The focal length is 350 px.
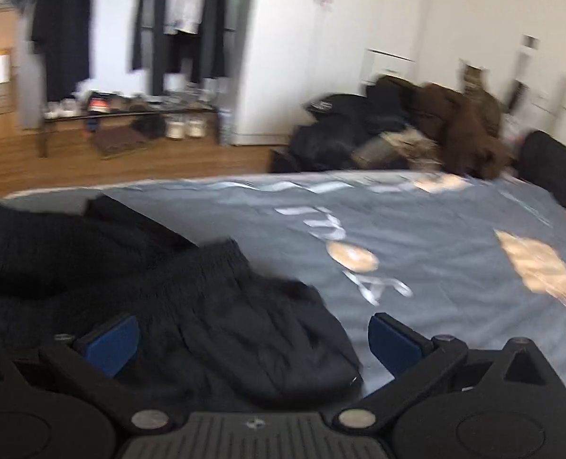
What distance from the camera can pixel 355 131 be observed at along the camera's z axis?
1051mm

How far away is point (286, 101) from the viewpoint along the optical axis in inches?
72.76

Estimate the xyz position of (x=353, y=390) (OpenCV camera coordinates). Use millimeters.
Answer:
(63, 139, 280)

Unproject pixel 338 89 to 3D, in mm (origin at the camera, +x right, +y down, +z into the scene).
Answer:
(332, -818, 1931)

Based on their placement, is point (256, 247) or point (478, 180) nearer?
point (256, 247)

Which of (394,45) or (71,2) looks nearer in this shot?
(71,2)

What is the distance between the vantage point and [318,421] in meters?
0.057

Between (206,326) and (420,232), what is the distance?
397 millimetres

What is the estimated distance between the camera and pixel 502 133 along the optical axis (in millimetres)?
1294

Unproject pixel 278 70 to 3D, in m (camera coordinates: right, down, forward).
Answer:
(-0.013, -0.837, 1.720)

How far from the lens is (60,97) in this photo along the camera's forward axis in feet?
4.759

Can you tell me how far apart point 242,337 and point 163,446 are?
0.236m

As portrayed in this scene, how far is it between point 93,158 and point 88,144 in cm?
18.7

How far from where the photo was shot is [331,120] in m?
1.075

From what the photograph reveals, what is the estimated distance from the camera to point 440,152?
3.088 ft

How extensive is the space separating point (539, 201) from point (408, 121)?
48.5 centimetres

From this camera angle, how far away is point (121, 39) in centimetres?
160.2

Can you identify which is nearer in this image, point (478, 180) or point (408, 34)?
point (478, 180)

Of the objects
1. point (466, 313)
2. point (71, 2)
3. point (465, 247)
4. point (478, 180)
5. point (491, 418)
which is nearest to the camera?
point (491, 418)

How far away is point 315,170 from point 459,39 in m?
1.432

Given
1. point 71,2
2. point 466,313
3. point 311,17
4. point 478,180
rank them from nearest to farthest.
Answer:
point 466,313
point 478,180
point 71,2
point 311,17

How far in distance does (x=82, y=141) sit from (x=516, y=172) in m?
2.132

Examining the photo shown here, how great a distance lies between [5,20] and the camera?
5.970ft
